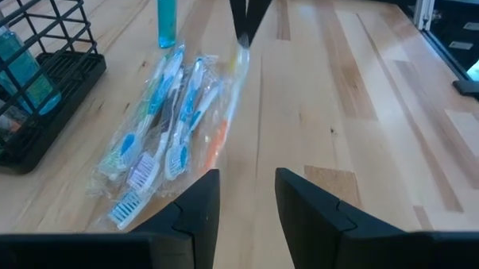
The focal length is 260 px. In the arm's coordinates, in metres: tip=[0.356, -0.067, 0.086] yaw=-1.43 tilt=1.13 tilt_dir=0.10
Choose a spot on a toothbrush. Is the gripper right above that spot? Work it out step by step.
Toothbrush: at (146, 170)
Where the gripper would land: (229, 253)
Offset right in the picture ≈ -0.063 m
Offset up in the picture ≈ 0.045 m
Picture right, in the arm's axes = (cos(yaw), sin(yaw)) = (cos(-1.43), sin(-1.43)) = (0.140, -0.990)
Picture up, in the arm's axes = (-sin(yaw), cos(yaw)) = (0.990, 0.140)
Move = offset right · picture right + offset up · picture up = -0.063 · (0.140, -0.990) + 0.045 · (0.990, 0.140) = (0.036, 0.069) m
Target = tip + move = (0.356, -0.067) + (0.036, 0.069) = (0.392, 0.002) m
Length of the move = √(0.036² + 0.069²) = 0.078 m
Lined up (within 0.02 m)? 0.078 ≥ 0.02, so no
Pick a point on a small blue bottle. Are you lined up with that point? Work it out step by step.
Small blue bottle: at (171, 11)
Where the gripper would land: (229, 253)
Offset right in the picture ≈ -0.076 m
Offset up in the picture ≈ 0.259 m
Picture right, in the arm's axes = (cos(yaw), sin(yaw)) = (cos(-1.43), sin(-1.43)) = (0.140, -0.990)
Picture up, in the arm's axes = (-sin(yaw), cos(yaw)) = (0.990, 0.140)
Move = offset right · picture right + offset up · picture up = -0.076 · (0.140, -0.990) + 0.259 · (0.990, 0.140) = (0.246, 0.112) m
Target = tip + move = (0.356, -0.067) + (0.246, 0.112) = (0.602, 0.045) m
Length of the move = √(0.246² + 0.112²) = 0.270 m
Lined up (within 0.02 m)? 0.270 ≥ 0.02, so no
